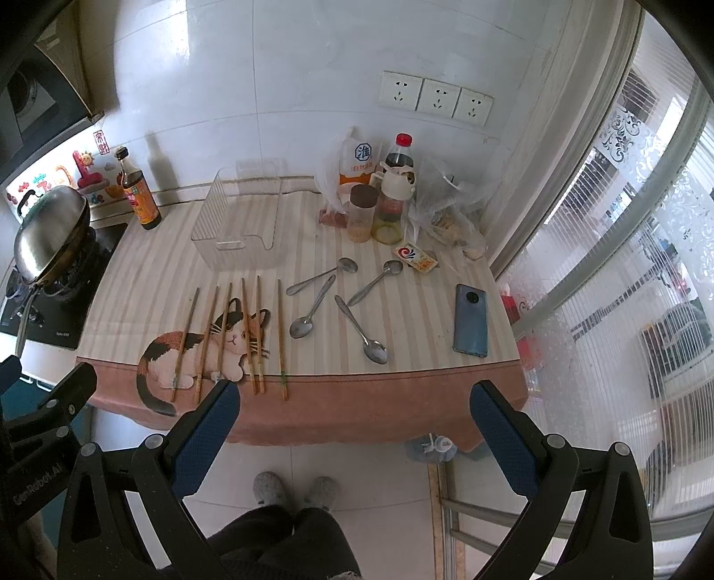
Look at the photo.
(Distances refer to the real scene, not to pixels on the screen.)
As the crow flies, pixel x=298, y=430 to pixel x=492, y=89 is 31.0 inches.
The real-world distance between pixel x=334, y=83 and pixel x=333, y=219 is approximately 12.2 inches.
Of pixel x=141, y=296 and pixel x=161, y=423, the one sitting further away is pixel x=141, y=296.
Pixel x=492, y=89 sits 16.0 inches from the camera.
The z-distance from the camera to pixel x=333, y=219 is 23.5 inches.
